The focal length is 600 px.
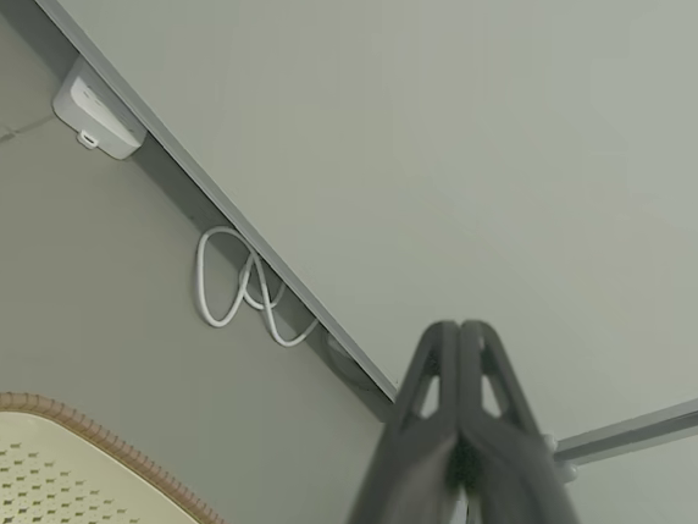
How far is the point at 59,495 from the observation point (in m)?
0.465

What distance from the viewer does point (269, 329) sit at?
84.8 cm

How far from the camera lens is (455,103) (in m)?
0.627

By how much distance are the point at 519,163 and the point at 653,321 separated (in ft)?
0.925

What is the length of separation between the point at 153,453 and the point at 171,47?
0.417m

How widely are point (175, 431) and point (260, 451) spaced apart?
0.121m

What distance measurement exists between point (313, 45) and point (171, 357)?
1.206 feet

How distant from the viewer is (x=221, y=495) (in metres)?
0.676

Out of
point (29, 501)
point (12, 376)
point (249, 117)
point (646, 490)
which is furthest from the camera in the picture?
point (646, 490)

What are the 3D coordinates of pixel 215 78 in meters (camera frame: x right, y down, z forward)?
(-0.136, -0.193, 0.687)

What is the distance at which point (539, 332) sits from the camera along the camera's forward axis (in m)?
0.762

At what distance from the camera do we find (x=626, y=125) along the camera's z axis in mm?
589

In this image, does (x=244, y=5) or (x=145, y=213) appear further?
(x=145, y=213)

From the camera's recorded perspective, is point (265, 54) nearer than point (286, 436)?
Yes

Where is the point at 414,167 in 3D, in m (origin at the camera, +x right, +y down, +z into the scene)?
(0.075, -0.106, 0.682)

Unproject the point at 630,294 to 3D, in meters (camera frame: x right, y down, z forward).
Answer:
(0.349, 0.040, 0.695)

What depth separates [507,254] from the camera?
71.2cm

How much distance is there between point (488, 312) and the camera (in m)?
0.761

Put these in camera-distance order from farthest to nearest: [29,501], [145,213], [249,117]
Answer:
1. [145,213]
2. [249,117]
3. [29,501]

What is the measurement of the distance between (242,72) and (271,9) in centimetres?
7.6

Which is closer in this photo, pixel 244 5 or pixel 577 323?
pixel 244 5

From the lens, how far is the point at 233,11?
641 millimetres

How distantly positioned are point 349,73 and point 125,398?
1.306 feet
